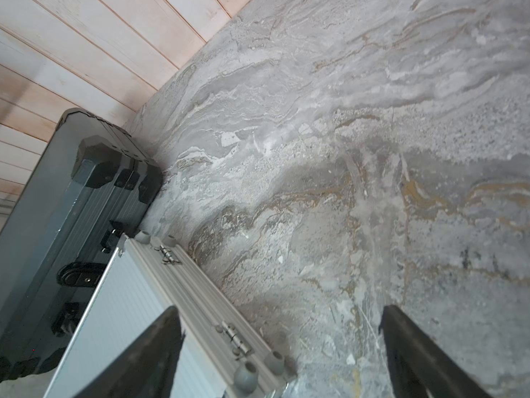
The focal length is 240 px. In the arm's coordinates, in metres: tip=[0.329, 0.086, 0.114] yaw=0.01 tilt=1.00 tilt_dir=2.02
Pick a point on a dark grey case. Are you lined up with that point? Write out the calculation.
Dark grey case: pixel (37, 238)
Where the gripper would land if it went straight down: (364, 308)
Gap right in the picture: about -0.353 m
Gap up in the picture: about 0.062 m
Picture right, in the arm's axes = (cos(yaw), sin(yaw)) = (cos(0.01), sin(0.01)) = (1.000, 0.010)
Picture up, in the arm's axes = (-sin(yaw), cos(yaw)) = (-0.010, 1.000)
Move = gap right * picture right + gap up * picture up = -0.353 * (1.000, 0.010) + 0.062 * (-0.010, 1.000) = (-0.354, 0.058) m
Target = tip + move = (0.329, 0.086) + (-0.354, 0.058) = (-0.025, 0.144) m
Length of the move = sqrt((-0.354)^2 + 0.058^2) = 0.359 m
Lined up (within 0.02 m)? 0.359 >= 0.02, so no
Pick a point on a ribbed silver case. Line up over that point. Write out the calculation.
Ribbed silver case: pixel (120, 306)
Where the gripper would land if it went straight down: (364, 308)
Gap right in the picture: about -0.205 m
Gap up in the picture: about -0.003 m
Picture right, in the arm's axes = (cos(yaw), sin(yaw)) = (cos(0.01), sin(0.01)) = (1.000, 0.010)
Picture up, in the arm's axes = (-sin(yaw), cos(yaw)) = (-0.010, 1.000)
Move = gap right * picture right + gap up * picture up = -0.205 * (1.000, 0.010) + (-0.003) * (-0.010, 1.000) = (-0.205, -0.005) m
Target = tip + move = (0.329, 0.086) + (-0.205, -0.005) = (0.124, 0.081) m
Length of the move = sqrt((-0.205)^2 + (-0.005)^2) = 0.205 m
Lined up to begin with (within 0.02 m)? 0.205 >= 0.02, so no
